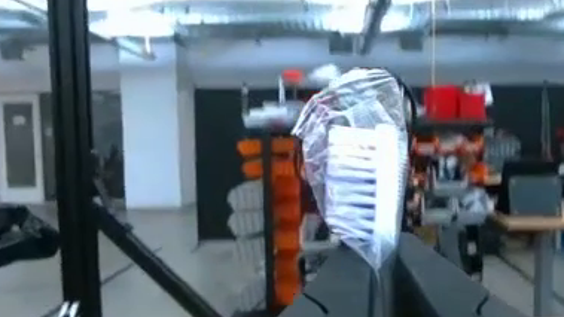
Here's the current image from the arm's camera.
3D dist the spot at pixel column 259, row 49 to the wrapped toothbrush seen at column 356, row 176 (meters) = 4.93
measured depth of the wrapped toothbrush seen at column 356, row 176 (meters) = 0.10
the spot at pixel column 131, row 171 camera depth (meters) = 5.12
